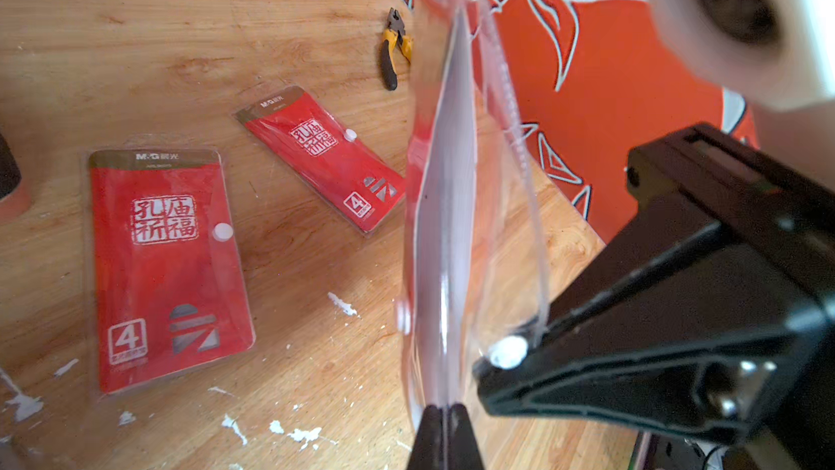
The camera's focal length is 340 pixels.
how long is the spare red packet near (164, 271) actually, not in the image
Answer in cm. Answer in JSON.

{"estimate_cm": 16.2}

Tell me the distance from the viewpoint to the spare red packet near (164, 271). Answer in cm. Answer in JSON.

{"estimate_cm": 22.8}

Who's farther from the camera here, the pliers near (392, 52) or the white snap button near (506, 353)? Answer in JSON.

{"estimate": "pliers"}

